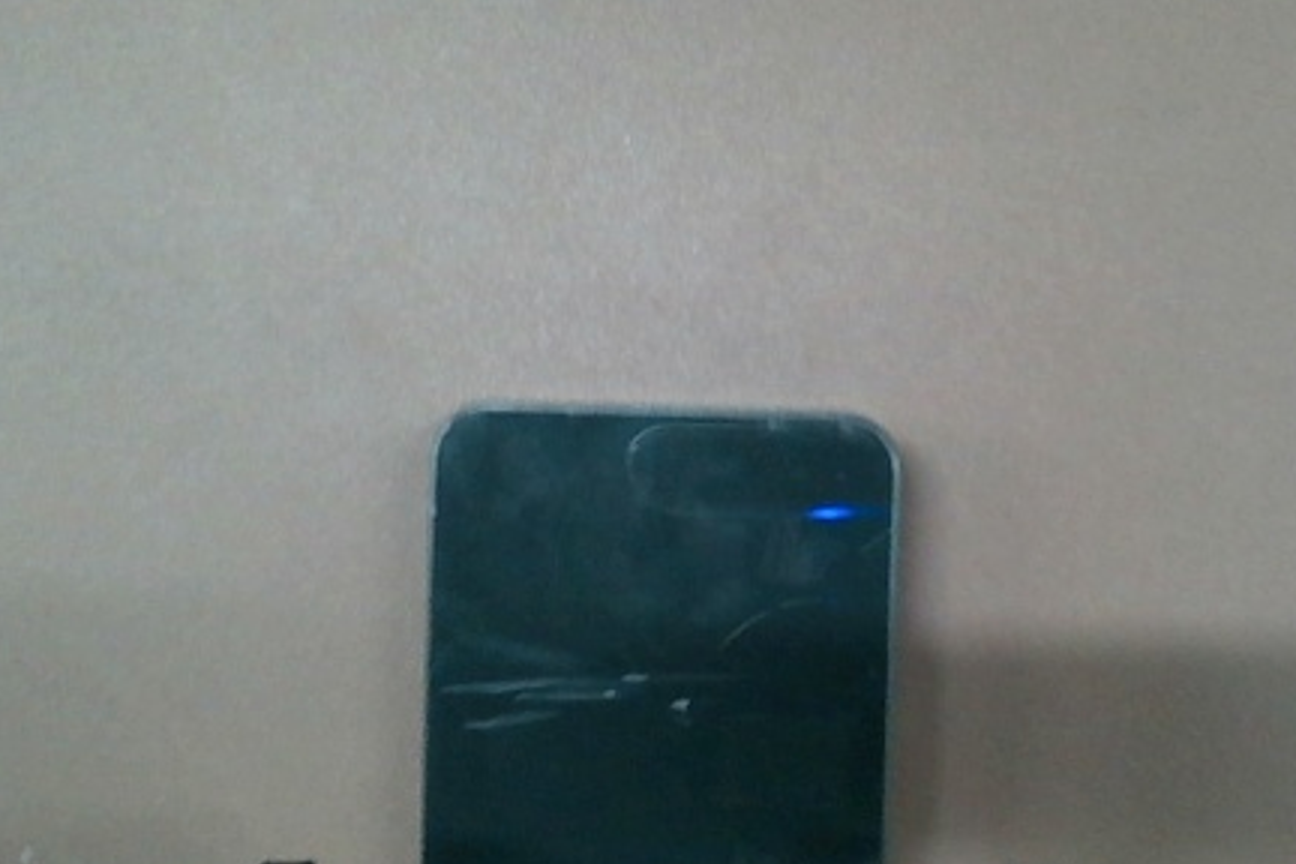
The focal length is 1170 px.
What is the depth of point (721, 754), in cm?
17.9
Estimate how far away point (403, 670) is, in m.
0.20
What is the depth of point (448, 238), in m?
0.20
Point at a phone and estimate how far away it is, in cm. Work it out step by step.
Position in the image: (655, 682)
Opposite edges: (426, 669), (893, 691)
Span in the image = √((893 − 426)² + (691 − 669)²) = 468 px
True span ≈ 7.3 cm
Depth = focal length × true span / span in the image = 1170 × 7.3 / 468 = 18.2 cm
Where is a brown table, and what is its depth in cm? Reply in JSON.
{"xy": [745, 52], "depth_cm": 19.4}
